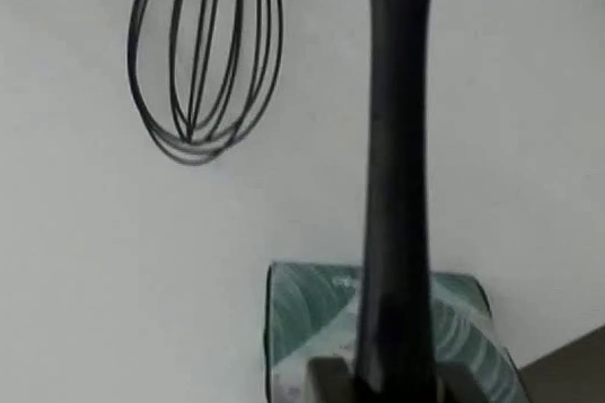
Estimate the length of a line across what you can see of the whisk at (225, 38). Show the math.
Actual span ~ 7.1 cm
Edges: (128, 38), (281, 38)
Apparent span = 281 - 128 = 153 px
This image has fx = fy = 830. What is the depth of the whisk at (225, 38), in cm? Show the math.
Distance from the camera = focal length * actual span / apparent span = 830 * 7.1 / 153 = 38.5 cm
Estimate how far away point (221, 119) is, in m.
0.407
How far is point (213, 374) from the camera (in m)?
0.497
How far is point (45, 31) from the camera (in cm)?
38.8
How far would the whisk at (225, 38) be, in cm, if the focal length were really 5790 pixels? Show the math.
Distance from the camera = focal length * actual span / apparent span = 5790 * 7.1 / 153 = 268.7 cm
